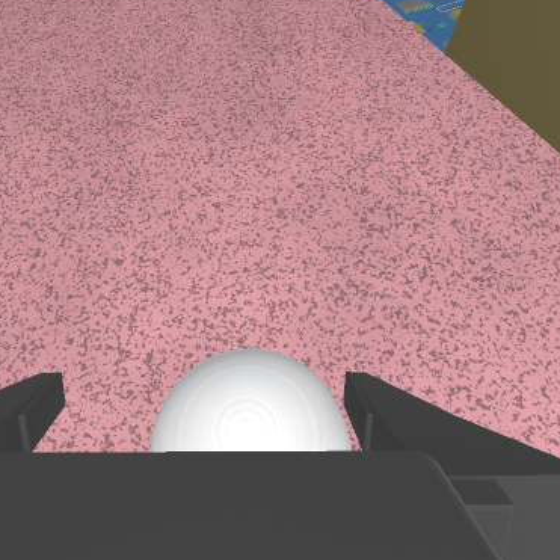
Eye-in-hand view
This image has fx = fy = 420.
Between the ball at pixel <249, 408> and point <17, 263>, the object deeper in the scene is point <17, 263>.
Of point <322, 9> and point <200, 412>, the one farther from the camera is point <322, 9>.
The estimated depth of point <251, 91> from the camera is 24.5 cm.
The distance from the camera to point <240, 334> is 16.9 cm.
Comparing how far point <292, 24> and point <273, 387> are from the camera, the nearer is point <273, 387>.
